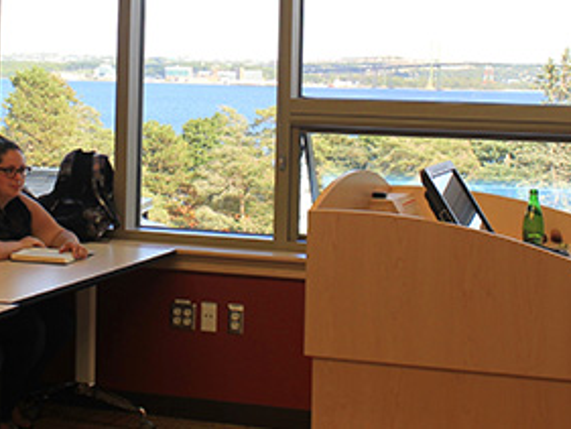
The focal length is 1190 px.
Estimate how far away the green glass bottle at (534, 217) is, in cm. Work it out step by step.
Edge pixels: (532, 189), (535, 245)
Physical size ≈ 19.5 cm
Size in the image = √((535 − 532)² + (245 − 189)²) = 56 px
Distance = focal length × physical size / size in the image = 1190 × 19.5 / 56 = 414.4 cm
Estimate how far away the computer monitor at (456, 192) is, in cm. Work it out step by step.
Edge pixels: (447, 161), (491, 233)
Physical size ≈ 27.9 cm
Size in the image = √((491 − 447)² + (233 − 161)²) = 84 px
Distance = focal length × physical size / size in the image = 1190 × 27.9 / 84 = 395.2 cm
